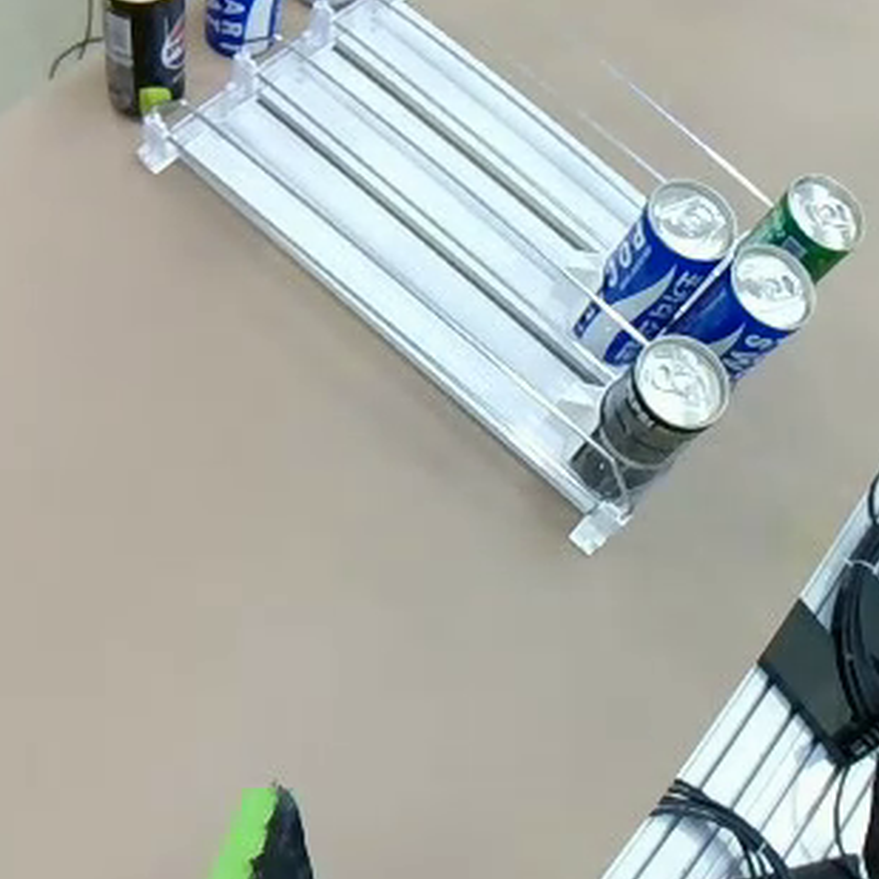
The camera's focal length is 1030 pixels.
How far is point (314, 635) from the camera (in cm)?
55.0
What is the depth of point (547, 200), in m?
0.68
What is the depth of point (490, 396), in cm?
61.7
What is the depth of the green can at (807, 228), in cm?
59.0
